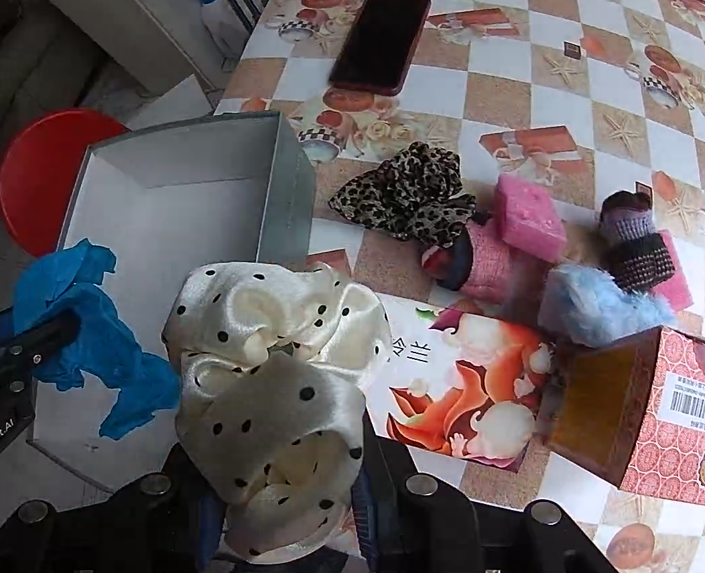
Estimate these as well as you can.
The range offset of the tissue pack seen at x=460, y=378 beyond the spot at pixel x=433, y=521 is 7.1 inches.
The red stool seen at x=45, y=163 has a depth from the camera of 23.2 inches.
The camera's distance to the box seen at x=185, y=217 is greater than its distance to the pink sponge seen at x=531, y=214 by 4.3 inches.
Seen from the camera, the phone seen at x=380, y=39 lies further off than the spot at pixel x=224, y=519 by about 12.1 inches.
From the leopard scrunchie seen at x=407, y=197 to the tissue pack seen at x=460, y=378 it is 5.5 inches.
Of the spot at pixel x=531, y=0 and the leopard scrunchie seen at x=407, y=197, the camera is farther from the spot at pixel x=531, y=0.
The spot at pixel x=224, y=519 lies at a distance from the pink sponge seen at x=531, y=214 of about 10.8 inches.
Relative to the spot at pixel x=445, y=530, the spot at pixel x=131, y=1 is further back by 26.8 inches.
